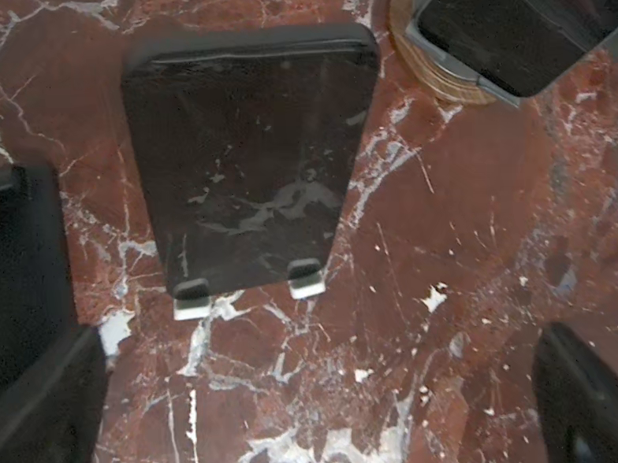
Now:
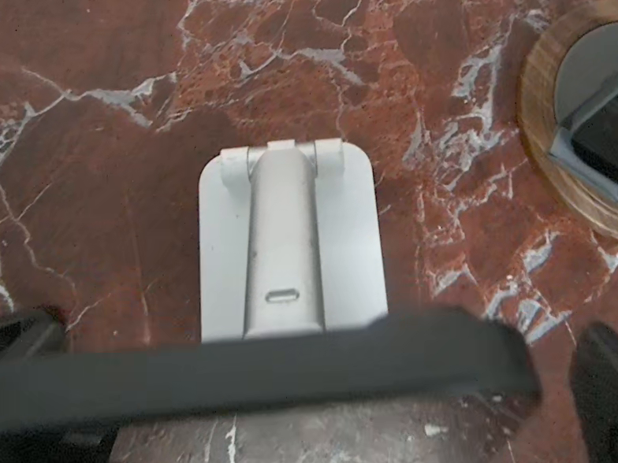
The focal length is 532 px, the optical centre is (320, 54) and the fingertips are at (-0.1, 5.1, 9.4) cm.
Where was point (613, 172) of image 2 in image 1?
[443, 44]
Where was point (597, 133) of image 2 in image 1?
[432, 18]
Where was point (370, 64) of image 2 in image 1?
out of view
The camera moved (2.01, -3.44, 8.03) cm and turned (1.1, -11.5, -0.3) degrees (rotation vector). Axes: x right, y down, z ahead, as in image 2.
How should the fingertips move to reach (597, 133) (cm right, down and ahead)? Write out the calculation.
In image 1: (432, 18)
Lens distortion: small, but non-square pixels can throw off triangulation
Depth ≈ 16.1 cm
Right of the camera ≈ 8.4 cm
Down from the camera ≈ 2.2 cm
Offset = (right, down, depth) - fingertips = (8.4, 2.2, 16.1) - (-0.1, 5.1, 9.4) = (8.5, -2.9, 6.7) cm
Between the fingers? no
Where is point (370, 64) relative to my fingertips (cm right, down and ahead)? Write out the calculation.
In image 1: out of view, so can't triangulate
Depth ≈ 22.5 cm
Right of the camera = (x - centre x) × depth / focal length = (370 - 320) × 22.5 / 532 = 2.1 cm
Down from the camera = (y - centre y) × depth / focal length = (64 - 54) × 22.5 / 532 = 0.4 cm
Offset = (right, down, depth) - fingertips = (2.1, 0.4, 22.5) - (-0.1, 5.1, 9.4) = (2.2, -4.7, 13.1) cm
Between the fingers? no
